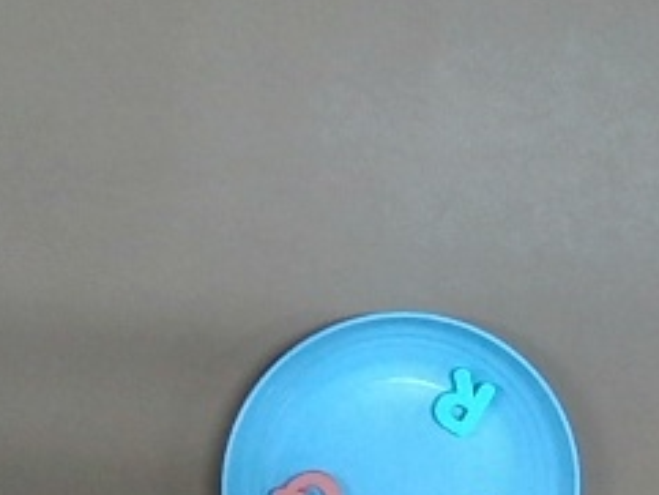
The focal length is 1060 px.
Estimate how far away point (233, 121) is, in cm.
58.3
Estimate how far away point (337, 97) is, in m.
0.584
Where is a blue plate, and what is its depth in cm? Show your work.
Pixel: (321, 403)
Edge pixels: (222, 488), (581, 488)
Apparent size = 581 - 222 = 359 px
Physical size ≈ 19.8 cm
Distance from the camera = focal length * physical size / apparent size = 1060 * 19.8 / 359 = 58.5 cm
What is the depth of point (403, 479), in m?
0.602
